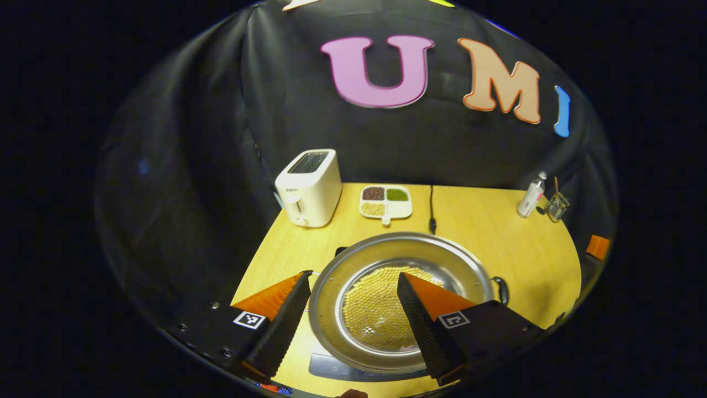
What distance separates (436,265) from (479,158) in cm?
41.7

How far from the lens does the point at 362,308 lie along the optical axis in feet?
0.79

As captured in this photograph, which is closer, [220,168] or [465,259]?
[465,259]

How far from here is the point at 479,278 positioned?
215 mm

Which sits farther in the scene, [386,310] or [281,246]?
[281,246]

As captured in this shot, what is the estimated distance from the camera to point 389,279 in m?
0.28

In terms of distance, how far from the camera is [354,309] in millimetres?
237

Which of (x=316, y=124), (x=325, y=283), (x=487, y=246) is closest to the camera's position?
(x=325, y=283)

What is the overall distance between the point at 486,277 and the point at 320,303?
271 mm

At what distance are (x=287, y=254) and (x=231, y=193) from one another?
0.45 metres

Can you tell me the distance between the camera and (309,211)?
44.1cm

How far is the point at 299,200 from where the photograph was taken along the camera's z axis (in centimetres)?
41.7

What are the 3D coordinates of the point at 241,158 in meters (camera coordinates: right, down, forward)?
(-0.476, -0.211, 0.627)

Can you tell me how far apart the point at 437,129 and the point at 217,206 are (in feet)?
2.76

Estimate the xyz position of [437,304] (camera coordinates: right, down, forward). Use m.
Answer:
(0.047, 0.065, 0.075)

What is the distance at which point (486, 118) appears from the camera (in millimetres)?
346

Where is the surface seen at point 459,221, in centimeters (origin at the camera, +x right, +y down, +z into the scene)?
(31.4, 6.5, 45.1)

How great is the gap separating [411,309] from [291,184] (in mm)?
370

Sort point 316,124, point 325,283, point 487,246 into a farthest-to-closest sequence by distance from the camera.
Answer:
point 316,124 > point 487,246 > point 325,283

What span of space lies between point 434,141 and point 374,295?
48.0 cm

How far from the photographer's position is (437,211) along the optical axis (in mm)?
499

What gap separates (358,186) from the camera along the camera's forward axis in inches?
25.17

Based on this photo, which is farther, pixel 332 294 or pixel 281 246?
pixel 281 246
